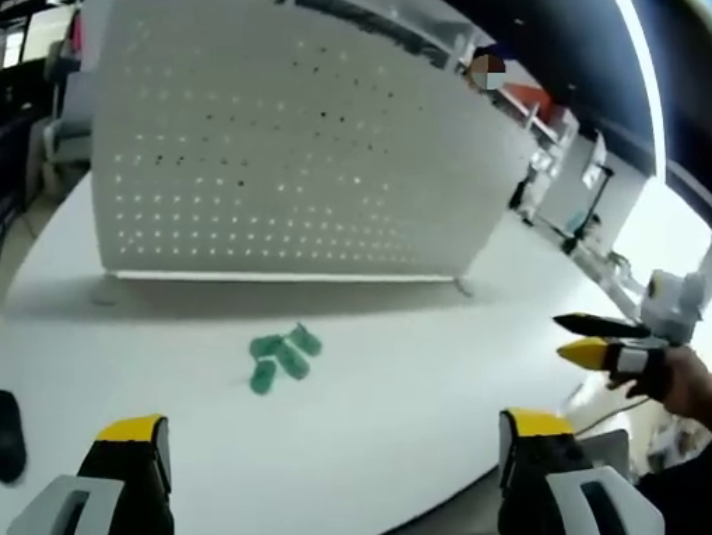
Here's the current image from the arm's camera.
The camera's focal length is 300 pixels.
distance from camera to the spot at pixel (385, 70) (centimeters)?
The spot at pixel (385, 70) sits about 31.1 centimeters away.
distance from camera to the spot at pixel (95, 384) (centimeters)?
The spot at pixel (95, 384) sits about 20.5 centimeters away.
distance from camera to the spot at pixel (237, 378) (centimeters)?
The spot at pixel (237, 378) sits about 29.5 centimeters away.
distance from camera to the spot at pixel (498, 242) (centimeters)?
The spot at pixel (498, 242) sits about 109.9 centimeters away.
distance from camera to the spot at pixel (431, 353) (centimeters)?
The spot at pixel (431, 353) sits about 44.4 centimeters away.
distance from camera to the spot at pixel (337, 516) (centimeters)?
The spot at pixel (337, 516) sits about 20.8 centimeters away.
